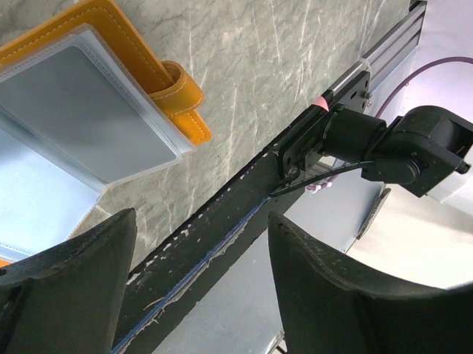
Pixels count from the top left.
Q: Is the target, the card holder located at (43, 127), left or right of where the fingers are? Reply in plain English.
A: With respect to the fingers, the card holder located at (43, 127) is located on the left.
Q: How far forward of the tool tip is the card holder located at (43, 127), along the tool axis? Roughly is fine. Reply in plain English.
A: Moving straight along its axis, the tool tip reaches the level of the card holder located at (43, 127) after 4 cm.
